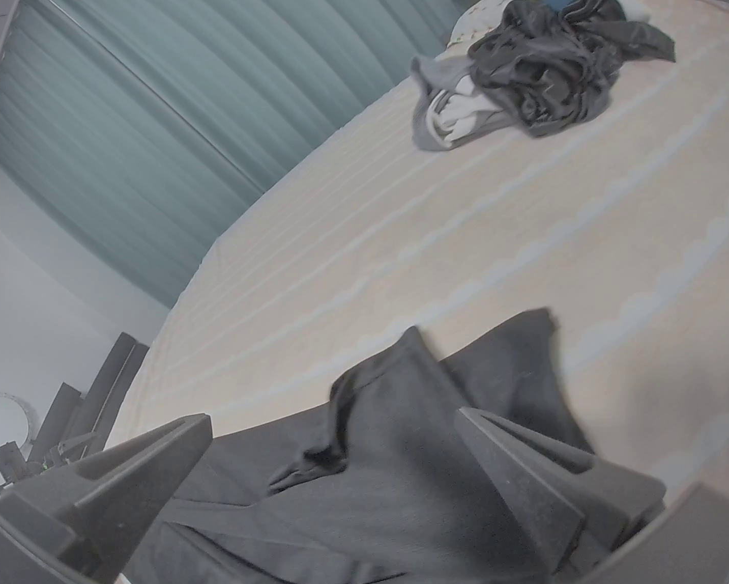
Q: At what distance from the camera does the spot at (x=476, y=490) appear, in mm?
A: 103
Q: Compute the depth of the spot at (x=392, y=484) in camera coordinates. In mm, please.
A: 130
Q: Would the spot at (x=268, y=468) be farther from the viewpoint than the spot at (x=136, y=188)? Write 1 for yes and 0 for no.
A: 0
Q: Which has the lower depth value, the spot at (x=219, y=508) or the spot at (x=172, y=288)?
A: spot at (x=219, y=508)
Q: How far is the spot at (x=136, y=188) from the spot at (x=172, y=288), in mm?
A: 978
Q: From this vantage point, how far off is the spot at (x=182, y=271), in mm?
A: 1865
